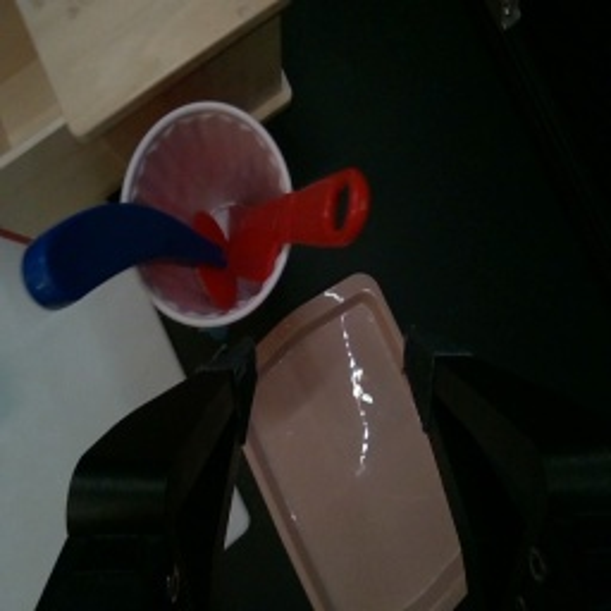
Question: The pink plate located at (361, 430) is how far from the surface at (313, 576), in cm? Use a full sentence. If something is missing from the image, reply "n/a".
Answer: The 3D distance between the surface at (313, 576) and the pink plate located at (361, 430) comes to 9.8 centimeters.

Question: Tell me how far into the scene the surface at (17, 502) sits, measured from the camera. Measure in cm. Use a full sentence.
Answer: The distance between the lens and the surface at (17, 502) is 30.6 centimeters.

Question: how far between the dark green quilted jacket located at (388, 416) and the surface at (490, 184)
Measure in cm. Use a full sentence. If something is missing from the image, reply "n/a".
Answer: n/a

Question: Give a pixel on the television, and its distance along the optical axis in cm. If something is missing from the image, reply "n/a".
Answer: n/a

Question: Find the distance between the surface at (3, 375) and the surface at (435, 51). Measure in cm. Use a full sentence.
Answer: The actual distance between the surface at (3, 375) and the surface at (435, 51) is close to 43.1 centimeters.

